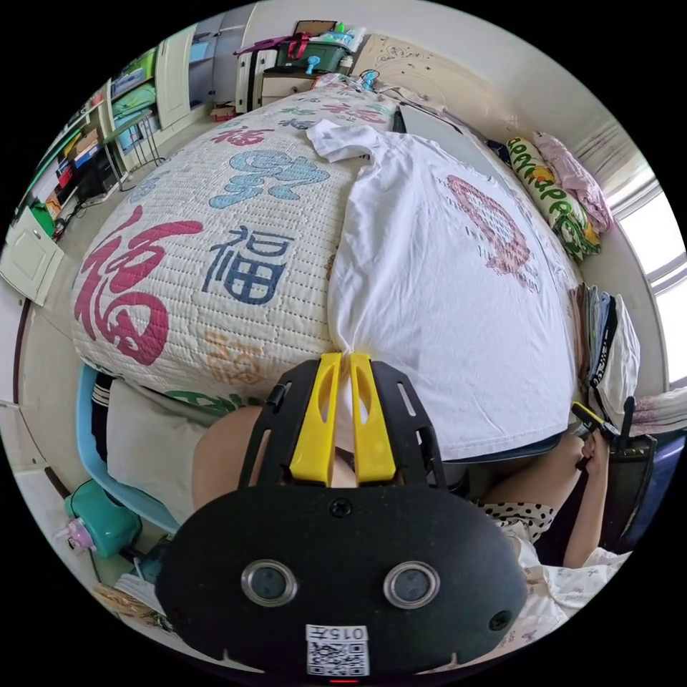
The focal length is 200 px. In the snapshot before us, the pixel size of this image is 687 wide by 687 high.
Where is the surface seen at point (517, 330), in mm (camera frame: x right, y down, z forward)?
(415, -48, 380)

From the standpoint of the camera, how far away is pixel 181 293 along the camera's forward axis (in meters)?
0.235

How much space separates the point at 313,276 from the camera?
291 millimetres

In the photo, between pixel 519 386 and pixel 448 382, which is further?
pixel 519 386

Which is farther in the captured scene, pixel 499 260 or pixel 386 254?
pixel 499 260

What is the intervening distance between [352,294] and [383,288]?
5.7 centimetres

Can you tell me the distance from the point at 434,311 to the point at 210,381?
0.406 meters

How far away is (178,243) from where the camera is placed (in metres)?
0.236

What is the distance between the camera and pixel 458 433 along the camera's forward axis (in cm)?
28.4

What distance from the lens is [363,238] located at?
0.316m

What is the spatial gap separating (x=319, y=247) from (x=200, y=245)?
204mm

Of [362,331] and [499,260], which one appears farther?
[499,260]

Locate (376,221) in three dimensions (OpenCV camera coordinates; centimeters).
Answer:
(6.0, -24.7, 33.5)

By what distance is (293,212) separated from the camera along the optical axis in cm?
32.0

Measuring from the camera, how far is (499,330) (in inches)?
14.11

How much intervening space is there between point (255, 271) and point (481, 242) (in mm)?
538

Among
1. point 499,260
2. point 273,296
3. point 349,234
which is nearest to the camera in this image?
point 273,296

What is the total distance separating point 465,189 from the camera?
18.96 inches

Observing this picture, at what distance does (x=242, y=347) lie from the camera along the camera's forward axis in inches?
10.48

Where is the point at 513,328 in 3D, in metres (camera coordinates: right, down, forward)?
(0.399, -0.054, 0.377)

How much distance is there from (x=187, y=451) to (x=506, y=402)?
34.25 inches

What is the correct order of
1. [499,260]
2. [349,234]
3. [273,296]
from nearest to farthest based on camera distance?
[273,296], [349,234], [499,260]

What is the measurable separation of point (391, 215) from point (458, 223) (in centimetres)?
21.6
